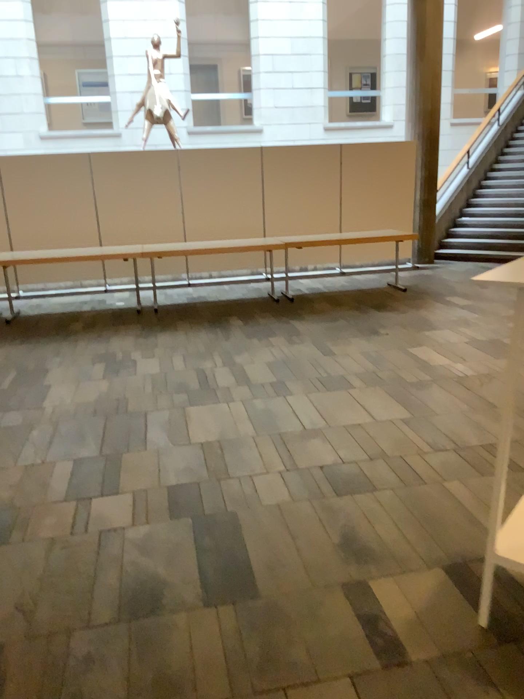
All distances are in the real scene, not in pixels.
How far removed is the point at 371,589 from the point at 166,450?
156 centimetres

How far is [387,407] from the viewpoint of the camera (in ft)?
12.6

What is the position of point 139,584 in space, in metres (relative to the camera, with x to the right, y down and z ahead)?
(-0.48, 0.91, 2.23)

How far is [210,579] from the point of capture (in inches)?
88.5

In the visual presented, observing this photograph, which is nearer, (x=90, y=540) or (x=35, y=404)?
(x=90, y=540)

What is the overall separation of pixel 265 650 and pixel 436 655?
55cm

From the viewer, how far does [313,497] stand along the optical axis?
9.16ft

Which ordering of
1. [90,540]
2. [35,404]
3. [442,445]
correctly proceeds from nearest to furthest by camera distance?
[90,540] → [442,445] → [35,404]

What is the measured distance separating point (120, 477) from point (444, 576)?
168 cm

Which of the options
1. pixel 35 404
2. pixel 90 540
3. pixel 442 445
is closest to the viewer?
pixel 90 540

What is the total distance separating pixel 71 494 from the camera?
9.51 ft

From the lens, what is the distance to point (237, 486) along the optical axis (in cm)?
292

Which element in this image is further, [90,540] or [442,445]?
[442,445]

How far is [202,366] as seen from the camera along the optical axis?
15.9 ft

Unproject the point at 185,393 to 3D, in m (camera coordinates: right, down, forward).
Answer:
(-0.57, 0.33, 4.24)

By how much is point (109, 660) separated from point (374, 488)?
4.77ft

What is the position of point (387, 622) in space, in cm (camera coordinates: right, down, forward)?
(43, 94, 198)

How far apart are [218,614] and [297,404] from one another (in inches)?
79.6

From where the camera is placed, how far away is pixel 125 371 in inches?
187

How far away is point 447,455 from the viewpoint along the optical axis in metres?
3.14

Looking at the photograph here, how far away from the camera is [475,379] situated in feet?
14.0

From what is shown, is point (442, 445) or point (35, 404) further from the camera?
point (35, 404)

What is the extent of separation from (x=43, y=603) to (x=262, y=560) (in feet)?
2.75
